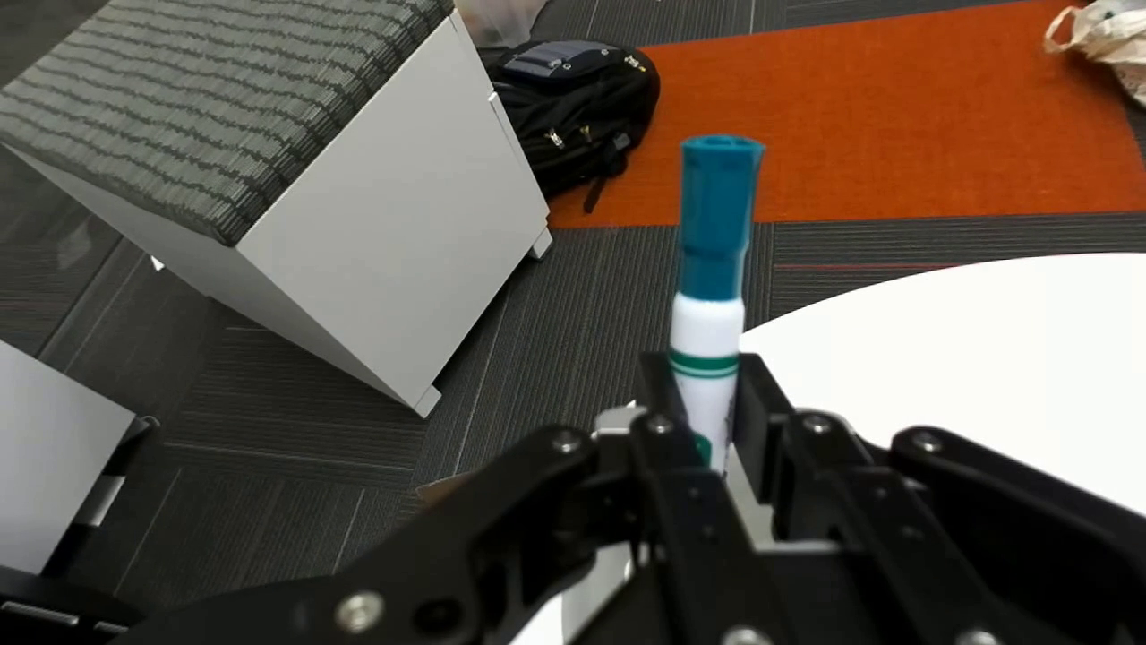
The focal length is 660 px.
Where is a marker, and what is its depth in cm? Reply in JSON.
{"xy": [722, 158], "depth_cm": 13.5}
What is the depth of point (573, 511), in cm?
11.7
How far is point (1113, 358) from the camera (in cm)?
27.0
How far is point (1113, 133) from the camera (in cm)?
111.2
